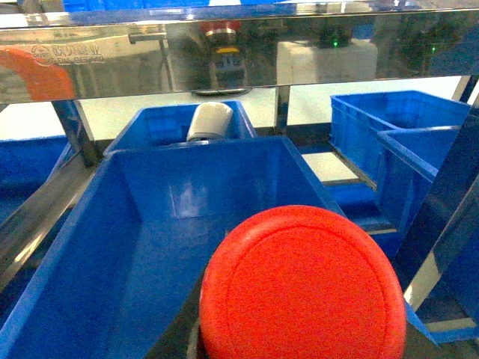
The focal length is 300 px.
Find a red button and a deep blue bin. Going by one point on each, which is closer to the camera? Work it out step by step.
Red button: pixel (300, 286), depth ≈ 6.2 cm
Deep blue bin: pixel (125, 259), depth ≈ 55.0 cm
Compare the depths: 6.2 < 55.0
Answer: red button
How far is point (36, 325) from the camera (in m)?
0.282
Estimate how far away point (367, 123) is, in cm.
81.0
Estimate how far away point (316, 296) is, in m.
0.062
